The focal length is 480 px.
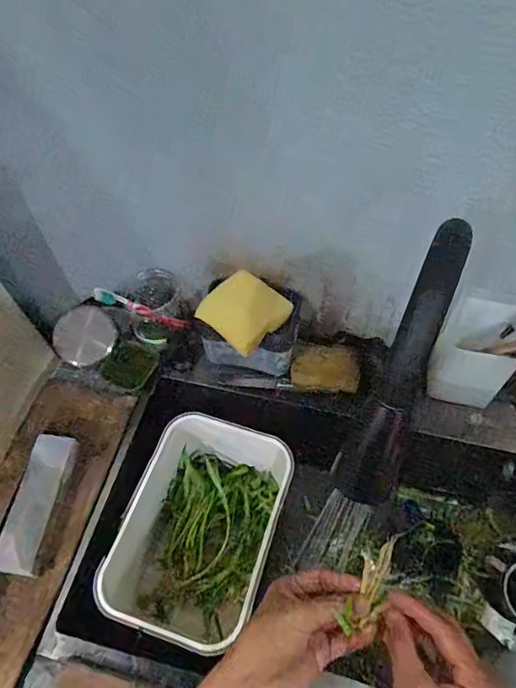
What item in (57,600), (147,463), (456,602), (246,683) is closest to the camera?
(246,683)

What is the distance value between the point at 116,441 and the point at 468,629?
2.003ft

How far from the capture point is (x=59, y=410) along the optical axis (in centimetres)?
69.3

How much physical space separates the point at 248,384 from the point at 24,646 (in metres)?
0.41

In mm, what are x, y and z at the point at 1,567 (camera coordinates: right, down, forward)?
(-305, 266, 564)

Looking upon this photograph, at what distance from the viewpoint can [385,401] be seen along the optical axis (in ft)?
2.30

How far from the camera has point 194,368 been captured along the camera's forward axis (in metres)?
0.71

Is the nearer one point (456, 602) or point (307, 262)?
point (307, 262)

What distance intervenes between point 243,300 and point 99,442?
28.5 centimetres

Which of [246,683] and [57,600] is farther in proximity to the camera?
[57,600]

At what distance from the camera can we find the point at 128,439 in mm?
682

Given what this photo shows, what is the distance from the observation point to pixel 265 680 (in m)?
0.39

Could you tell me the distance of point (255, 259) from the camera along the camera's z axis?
67.5cm

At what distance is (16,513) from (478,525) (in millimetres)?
669

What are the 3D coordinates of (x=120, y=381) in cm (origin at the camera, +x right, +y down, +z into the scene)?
(-20.6, 5.6, 71.3)

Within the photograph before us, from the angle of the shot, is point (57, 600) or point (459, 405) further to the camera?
point (459, 405)

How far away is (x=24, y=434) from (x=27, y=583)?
7.88 inches

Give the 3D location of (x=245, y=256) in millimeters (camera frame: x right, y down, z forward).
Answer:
(-17, -124, 676)

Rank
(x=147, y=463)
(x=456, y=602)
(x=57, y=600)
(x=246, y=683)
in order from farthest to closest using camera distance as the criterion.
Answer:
(x=456, y=602)
(x=147, y=463)
(x=57, y=600)
(x=246, y=683)

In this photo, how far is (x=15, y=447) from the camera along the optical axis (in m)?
0.67

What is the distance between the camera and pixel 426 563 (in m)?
0.76

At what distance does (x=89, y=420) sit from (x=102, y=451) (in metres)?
0.06

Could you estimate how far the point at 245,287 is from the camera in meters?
0.65
